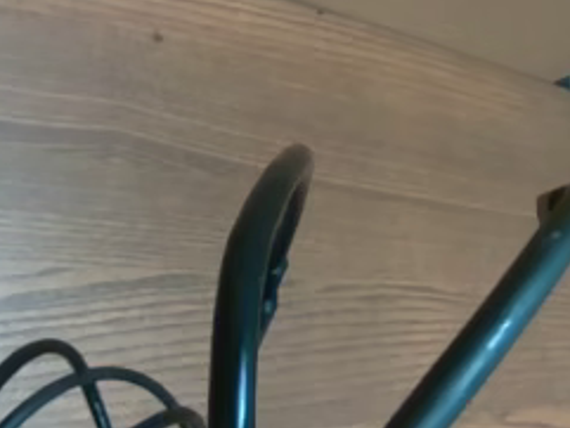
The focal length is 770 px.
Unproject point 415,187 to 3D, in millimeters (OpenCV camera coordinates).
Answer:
(122, -23, 745)

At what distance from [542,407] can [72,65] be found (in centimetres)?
55.8

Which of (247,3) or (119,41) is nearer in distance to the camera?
(119,41)

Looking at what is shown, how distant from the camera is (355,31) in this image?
752 millimetres

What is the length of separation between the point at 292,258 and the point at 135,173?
14.7 cm

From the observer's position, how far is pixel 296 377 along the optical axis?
59.2 cm

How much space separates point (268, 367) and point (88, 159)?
0.202 meters

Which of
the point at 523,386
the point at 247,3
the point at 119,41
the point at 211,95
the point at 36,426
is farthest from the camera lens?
the point at 523,386

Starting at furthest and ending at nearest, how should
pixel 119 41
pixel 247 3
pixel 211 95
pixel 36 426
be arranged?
pixel 247 3 > pixel 211 95 > pixel 119 41 > pixel 36 426

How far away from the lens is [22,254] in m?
0.484

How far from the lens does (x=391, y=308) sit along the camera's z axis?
0.678 meters

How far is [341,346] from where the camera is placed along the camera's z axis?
630 mm

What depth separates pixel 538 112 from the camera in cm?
92.0

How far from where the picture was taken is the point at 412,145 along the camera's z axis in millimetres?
760

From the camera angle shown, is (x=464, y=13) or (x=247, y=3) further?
(x=464, y=13)

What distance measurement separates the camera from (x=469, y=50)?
0.850 meters

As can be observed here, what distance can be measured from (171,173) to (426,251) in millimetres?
275

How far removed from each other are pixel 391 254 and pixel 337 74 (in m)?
0.170

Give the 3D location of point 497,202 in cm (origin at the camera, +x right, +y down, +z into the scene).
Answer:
(22.1, -1.1, 82.1)

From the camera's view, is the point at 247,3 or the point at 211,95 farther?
the point at 247,3

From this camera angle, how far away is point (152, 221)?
0.551 metres

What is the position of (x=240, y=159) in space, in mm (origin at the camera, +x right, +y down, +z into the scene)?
(-37, -42, 619)

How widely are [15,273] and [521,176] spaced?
1.909ft
